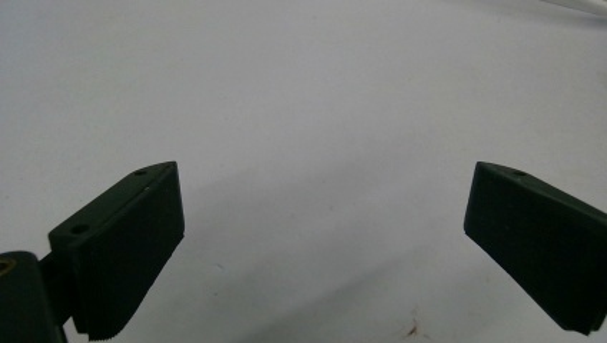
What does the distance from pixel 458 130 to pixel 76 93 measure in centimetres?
20.3

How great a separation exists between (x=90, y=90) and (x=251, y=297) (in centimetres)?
14.0

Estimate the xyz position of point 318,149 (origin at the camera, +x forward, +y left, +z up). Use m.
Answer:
(0.153, -0.007, 0.011)

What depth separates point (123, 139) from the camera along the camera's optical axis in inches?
5.93

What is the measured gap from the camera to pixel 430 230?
0.439 ft

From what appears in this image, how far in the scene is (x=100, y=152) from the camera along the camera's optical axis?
146mm

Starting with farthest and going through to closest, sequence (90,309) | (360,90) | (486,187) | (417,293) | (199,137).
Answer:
(360,90)
(199,137)
(417,293)
(486,187)
(90,309)

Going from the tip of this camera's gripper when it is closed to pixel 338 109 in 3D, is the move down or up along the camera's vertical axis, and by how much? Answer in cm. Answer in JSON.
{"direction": "up", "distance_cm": 3.5}

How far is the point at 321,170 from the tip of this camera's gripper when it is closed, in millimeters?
35

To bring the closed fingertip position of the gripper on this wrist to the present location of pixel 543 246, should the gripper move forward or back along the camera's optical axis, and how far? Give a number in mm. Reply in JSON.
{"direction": "back", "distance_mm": 38}

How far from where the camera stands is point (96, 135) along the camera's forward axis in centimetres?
15.1

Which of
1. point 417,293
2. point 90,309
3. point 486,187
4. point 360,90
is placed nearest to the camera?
point 90,309

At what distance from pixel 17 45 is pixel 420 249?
9.69 inches

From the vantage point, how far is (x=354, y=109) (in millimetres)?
167

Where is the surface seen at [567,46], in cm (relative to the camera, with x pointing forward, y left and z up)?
(20.6, -17.6, 8.4)

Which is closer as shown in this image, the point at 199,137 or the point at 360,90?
the point at 199,137

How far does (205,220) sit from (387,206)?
7.9 centimetres

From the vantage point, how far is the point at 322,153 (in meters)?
0.151

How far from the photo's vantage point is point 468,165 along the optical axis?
152 mm

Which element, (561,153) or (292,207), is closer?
(292,207)

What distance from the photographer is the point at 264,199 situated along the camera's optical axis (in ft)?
0.452

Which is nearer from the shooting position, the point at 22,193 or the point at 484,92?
the point at 22,193

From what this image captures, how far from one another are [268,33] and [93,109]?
0.109 meters

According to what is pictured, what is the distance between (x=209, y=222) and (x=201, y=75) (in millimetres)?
90

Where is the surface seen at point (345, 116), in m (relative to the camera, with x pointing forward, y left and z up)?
(0.164, -0.022, 0.029)

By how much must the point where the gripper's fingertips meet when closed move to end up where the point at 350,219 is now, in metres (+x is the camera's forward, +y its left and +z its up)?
(0.023, -0.010, -0.019)

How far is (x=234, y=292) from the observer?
0.117 m
